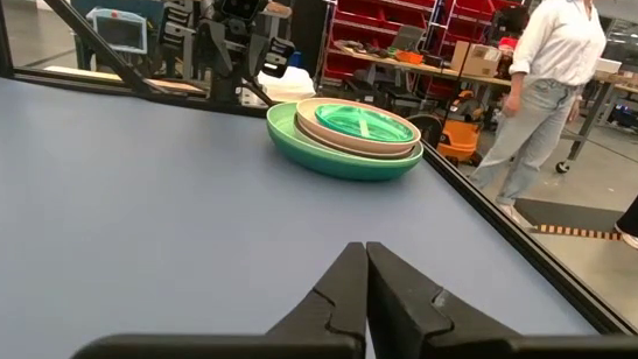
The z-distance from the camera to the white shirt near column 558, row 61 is 183.9cm.
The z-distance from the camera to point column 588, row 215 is 273.9cm.
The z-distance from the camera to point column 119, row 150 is 47.9cm.
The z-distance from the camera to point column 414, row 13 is 374.0cm.
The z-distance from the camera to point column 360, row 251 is 9.8cm.
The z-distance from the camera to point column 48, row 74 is 66.9cm.
